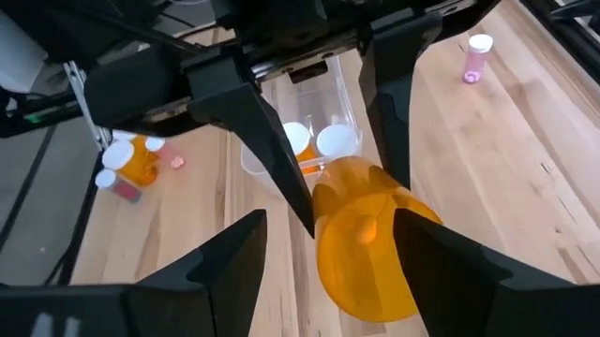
How far would the fingers have to move in a straight line to touch the orange bottle near (361, 258)? Reply in plain English.

approx 0.7 inches

left/right distance from the fingertips to the round white cap near (296, 131)
Reply in plain English.

Roughly 0.9 inches to the left for the round white cap near (296, 131).

What's the along-axis gap between the gripper tips and the round white cap near (296, 131)? Reply in plain English.

10.1 inches along the approach axis.

